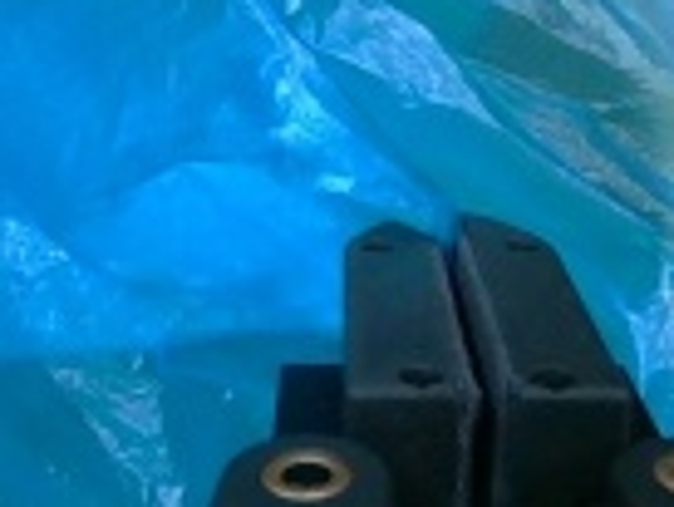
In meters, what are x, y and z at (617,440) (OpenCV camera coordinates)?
(0.020, 0.013, 0.077)

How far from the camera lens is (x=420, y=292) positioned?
93 millimetres

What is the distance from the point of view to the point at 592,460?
0.253 feet

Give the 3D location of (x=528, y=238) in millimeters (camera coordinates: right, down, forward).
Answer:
(19, -1, 104)

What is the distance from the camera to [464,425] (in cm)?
7.8

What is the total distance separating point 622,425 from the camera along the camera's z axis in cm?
7.7

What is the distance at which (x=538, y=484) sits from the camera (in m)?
0.078

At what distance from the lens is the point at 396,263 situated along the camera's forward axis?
0.325 feet

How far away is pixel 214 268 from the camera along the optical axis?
0.131m

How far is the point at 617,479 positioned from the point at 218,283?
6.9 centimetres

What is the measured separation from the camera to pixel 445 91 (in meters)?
0.149

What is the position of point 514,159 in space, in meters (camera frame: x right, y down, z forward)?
(0.024, -0.013, 0.145)

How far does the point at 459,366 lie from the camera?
0.268ft

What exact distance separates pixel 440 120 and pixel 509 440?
0.076 m
